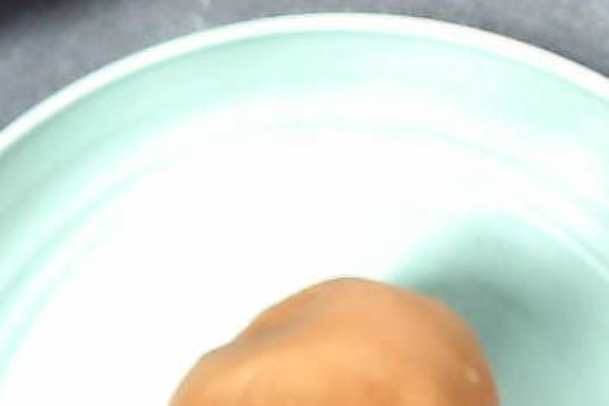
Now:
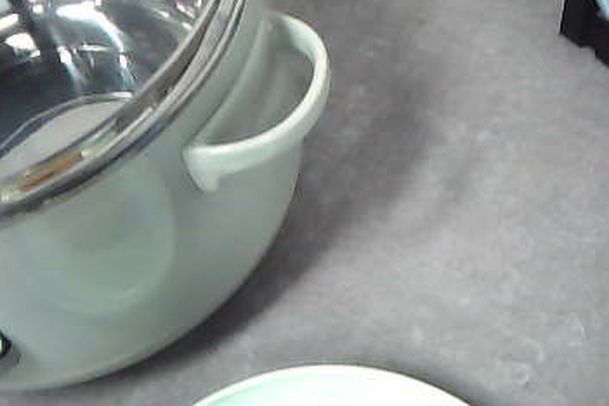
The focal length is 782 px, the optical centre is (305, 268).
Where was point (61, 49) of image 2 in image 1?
out of view
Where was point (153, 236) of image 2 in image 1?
out of view
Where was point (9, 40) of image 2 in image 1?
out of view
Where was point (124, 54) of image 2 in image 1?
out of view
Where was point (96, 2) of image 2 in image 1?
out of view
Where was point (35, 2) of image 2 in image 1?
out of view
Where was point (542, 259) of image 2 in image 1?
out of view
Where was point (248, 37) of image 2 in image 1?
out of view
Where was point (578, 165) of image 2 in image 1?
out of view
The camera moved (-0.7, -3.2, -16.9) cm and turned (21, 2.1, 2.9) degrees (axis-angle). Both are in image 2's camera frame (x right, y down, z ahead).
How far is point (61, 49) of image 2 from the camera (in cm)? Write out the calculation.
In image 1: out of view, so can't triangulate
Estimated depth ≈ 41.9 cm
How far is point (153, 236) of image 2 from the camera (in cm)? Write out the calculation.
In image 1: out of view, so can't triangulate
Estimated depth ≈ 29.3 cm
